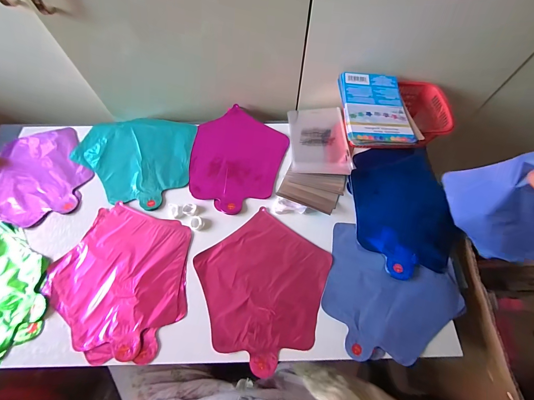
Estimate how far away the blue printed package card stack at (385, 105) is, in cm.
50.6
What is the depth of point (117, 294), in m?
0.454
